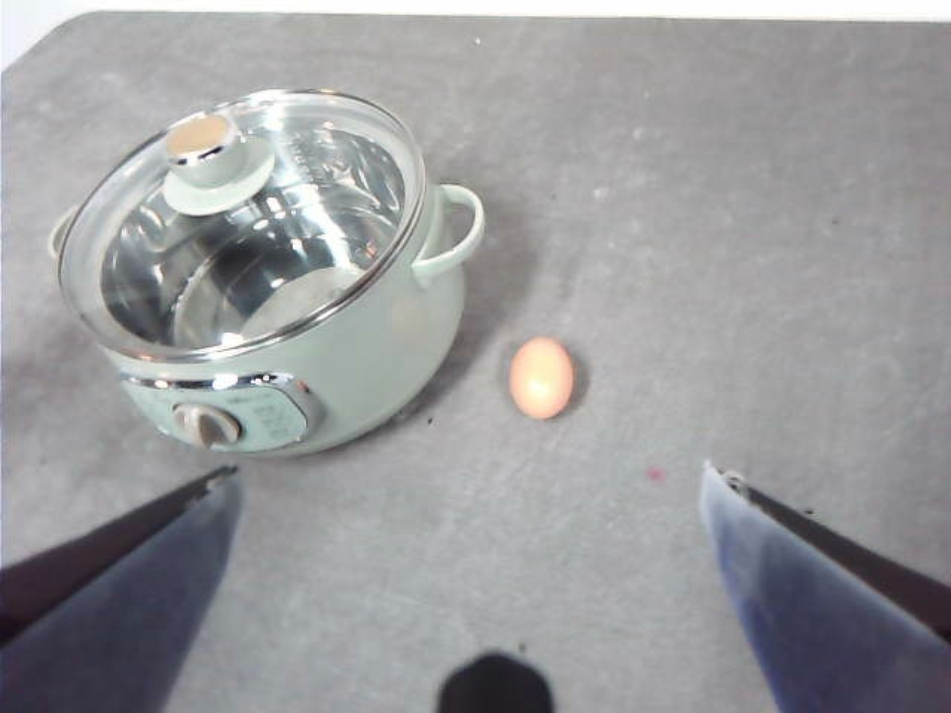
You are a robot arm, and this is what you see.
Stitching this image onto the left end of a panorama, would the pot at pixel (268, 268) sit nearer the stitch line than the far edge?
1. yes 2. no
2
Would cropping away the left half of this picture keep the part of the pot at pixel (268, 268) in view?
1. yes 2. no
2
